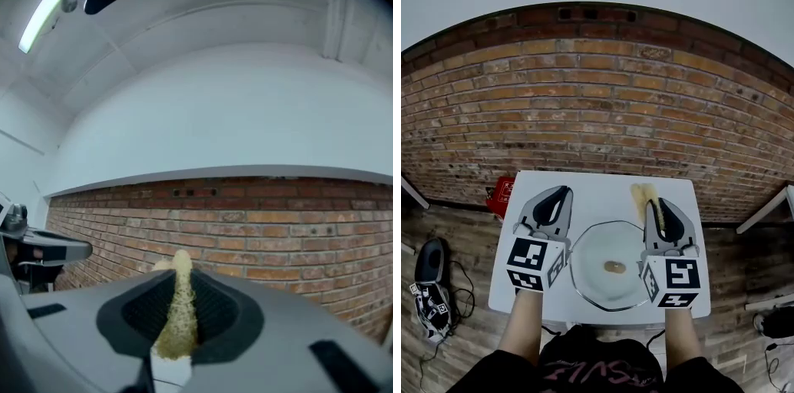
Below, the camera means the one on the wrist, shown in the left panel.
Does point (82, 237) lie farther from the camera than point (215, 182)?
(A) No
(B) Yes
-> B
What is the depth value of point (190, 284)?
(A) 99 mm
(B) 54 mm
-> A
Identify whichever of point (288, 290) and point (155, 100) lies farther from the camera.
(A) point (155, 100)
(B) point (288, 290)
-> A
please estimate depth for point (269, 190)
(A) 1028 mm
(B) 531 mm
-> B
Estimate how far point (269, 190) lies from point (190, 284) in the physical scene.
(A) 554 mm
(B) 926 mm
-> A
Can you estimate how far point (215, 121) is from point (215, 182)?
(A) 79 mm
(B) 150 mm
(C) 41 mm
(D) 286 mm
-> D
